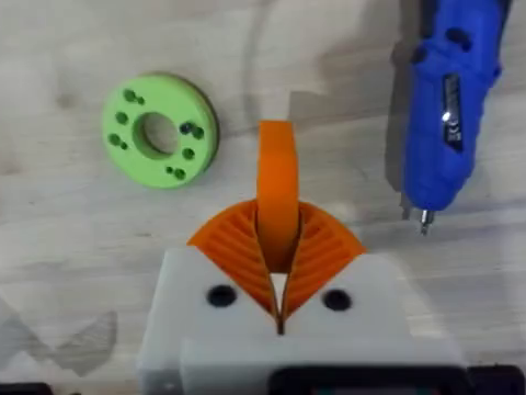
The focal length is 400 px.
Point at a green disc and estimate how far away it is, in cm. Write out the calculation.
Location: (159, 93)
Edge pixels: (103, 131), (217, 131)
Apparent size = 217 - 103 = 114 px
Physical size ~ 9.0 cm
Distance = focal length * physical size / apparent size = 400 * 9.0 / 114 = 31.6 cm
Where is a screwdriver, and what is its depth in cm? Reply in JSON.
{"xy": [456, 54], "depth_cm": 24.3}
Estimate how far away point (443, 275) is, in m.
0.344
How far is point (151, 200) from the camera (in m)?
0.356
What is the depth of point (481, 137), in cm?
29.9
